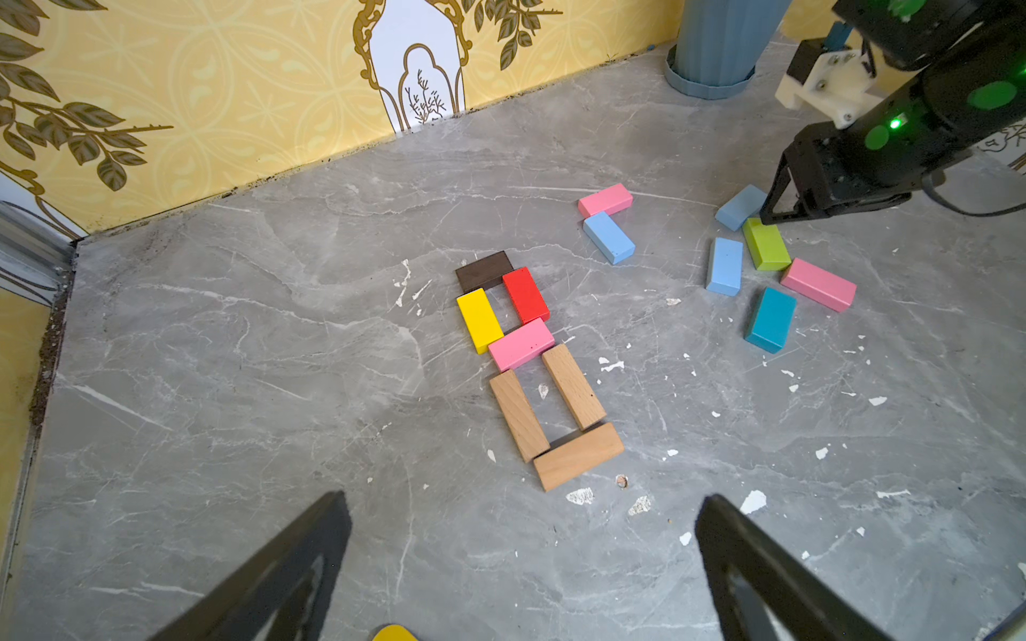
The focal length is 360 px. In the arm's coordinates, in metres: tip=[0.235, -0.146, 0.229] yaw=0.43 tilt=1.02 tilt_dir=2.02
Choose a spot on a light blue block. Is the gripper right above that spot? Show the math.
Light blue block: pixel (604, 232)
Where the gripper would land: (525, 534)
Offset right in the picture ≈ 0.095 m
Offset up in the picture ≈ 0.277 m
Picture right, in the arm's axes = (cos(yaw), sin(yaw)) = (cos(0.43), sin(0.43)) = (0.909, 0.417)
Picture up, in the arm's axes = (-sin(yaw), cos(yaw)) = (-0.417, 0.909)
Move = offset right × picture right + offset up × picture up = 0.095 × (0.909, 0.417) + 0.277 × (-0.417, 0.909) = (-0.029, 0.291) m
Goal = tip + move = (0.235, -0.146) + (-0.029, 0.291) = (0.206, 0.145) m
Distance to move = √((-0.029)² + 0.291²) = 0.292 m
Lined up (within 0.02 m)? 0.292 ≥ 0.02, so no
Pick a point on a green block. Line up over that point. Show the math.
Green block: pixel (767, 248)
Where the gripper would land: (525, 534)
Offset right in the picture ≈ 0.263 m
Offset up in the picture ≈ 0.244 m
Picture right, in the arm's axes = (cos(yaw), sin(yaw)) = (cos(0.43), sin(0.43)) = (0.909, 0.417)
Picture up, in the arm's axes = (-sin(yaw), cos(yaw)) = (-0.417, 0.909)
Move = offset right × picture right + offset up × picture up = 0.263 × (0.909, 0.417) + 0.244 × (-0.417, 0.909) = (0.137, 0.331) m
Goal = tip + move = (0.235, -0.146) + (0.137, 0.331) = (0.372, 0.185) m
Distance to move = √(0.137² + 0.331²) = 0.358 m
Lined up already (within 0.02 m)? 0.358 ≥ 0.02, so no
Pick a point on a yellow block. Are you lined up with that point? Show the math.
Yellow block: pixel (479, 317)
Where the gripper would land: (525, 534)
Offset right in the picture ≈ -0.044 m
Offset up in the picture ≈ 0.178 m
Picture right, in the arm's axes = (cos(yaw), sin(yaw)) = (cos(0.43), sin(0.43)) = (0.909, 0.417)
Picture up, in the arm's axes = (-sin(yaw), cos(yaw)) = (-0.417, 0.909)
Move = offset right × picture right + offset up × picture up = -0.044 × (0.909, 0.417) + 0.178 × (-0.417, 0.909) = (-0.114, 0.143) m
Goal = tip + move = (0.235, -0.146) + (-0.114, 0.143) = (0.121, -0.003) m
Distance to move = √((-0.114)² + 0.143²) = 0.183 m
Lined up (within 0.02 m)? 0.183 ≥ 0.02, so no
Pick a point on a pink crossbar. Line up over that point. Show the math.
Pink crossbar: pixel (807, 279)
Where the gripper would land: (525, 534)
Offset right in the picture ≈ 0.291 m
Offset up in the picture ≈ 0.208 m
Picture right, in the arm's axes = (cos(yaw), sin(yaw)) = (cos(0.43), sin(0.43)) = (0.909, 0.417)
Picture up, in the arm's axes = (-sin(yaw), cos(yaw)) = (-0.417, 0.909)
Move = offset right × picture right + offset up × picture up = 0.291 × (0.909, 0.417) + 0.208 × (-0.417, 0.909) = (0.178, 0.310) m
Goal = tip + move = (0.235, -0.146) + (0.178, 0.310) = (0.413, 0.164) m
Distance to move = √(0.178² + 0.310²) = 0.357 m
Lined up already (within 0.02 m)? 0.357 ≥ 0.02, so no
